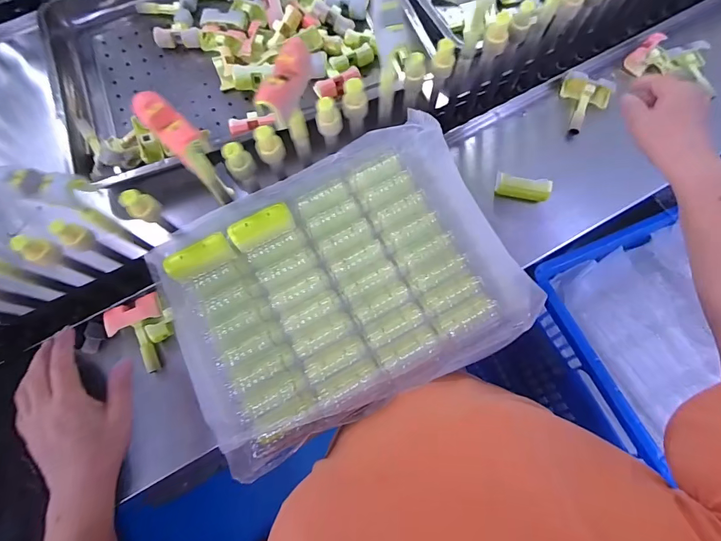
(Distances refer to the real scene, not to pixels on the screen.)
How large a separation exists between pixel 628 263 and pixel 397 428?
1.831 feet

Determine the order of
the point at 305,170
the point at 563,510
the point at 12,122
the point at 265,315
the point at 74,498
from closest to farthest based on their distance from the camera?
the point at 563,510 < the point at 74,498 < the point at 265,315 < the point at 305,170 < the point at 12,122

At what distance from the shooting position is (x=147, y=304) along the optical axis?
0.527 m

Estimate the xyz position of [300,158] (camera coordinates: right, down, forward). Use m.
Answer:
(-0.077, -0.143, 0.486)

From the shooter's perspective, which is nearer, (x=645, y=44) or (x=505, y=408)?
(x=505, y=408)

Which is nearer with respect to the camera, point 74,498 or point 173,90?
point 74,498

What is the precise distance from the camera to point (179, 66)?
673mm

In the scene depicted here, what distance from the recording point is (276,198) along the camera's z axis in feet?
1.641

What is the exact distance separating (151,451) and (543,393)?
0.665 meters

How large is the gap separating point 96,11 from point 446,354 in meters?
0.853

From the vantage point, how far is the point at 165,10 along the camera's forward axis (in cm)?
68.0

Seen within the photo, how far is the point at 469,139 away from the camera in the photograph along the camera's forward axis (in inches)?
25.48

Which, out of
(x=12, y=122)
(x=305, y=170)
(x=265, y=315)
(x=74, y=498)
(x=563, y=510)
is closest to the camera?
(x=563, y=510)

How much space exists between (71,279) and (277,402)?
32.6 centimetres

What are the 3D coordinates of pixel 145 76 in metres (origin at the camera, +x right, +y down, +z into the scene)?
(-0.378, -0.341, 0.668)

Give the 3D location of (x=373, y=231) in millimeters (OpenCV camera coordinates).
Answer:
(17, -52, 502)

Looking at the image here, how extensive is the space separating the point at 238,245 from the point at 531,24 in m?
0.450

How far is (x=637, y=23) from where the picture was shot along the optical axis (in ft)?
2.096

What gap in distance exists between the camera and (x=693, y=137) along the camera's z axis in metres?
0.368

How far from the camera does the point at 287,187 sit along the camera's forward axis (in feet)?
1.643

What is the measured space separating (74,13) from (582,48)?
2.883 ft

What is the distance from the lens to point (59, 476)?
0.328 meters

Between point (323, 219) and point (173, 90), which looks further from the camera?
point (173, 90)
